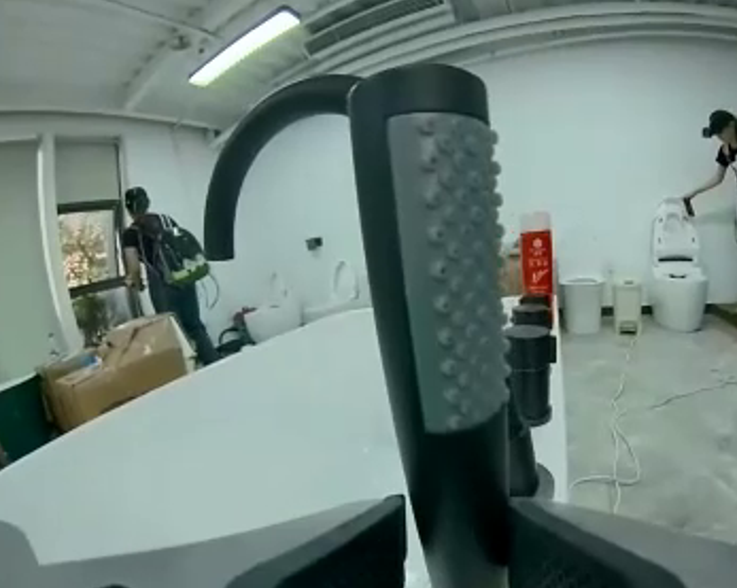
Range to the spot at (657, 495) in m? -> 0.81 m.
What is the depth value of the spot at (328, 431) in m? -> 1.06 m.
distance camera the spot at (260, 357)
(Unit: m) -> 1.04 m.
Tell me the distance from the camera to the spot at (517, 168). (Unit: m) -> 3.53 m.
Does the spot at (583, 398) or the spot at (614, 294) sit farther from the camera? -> The spot at (614, 294).
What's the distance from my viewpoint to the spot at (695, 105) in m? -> 2.30 m.
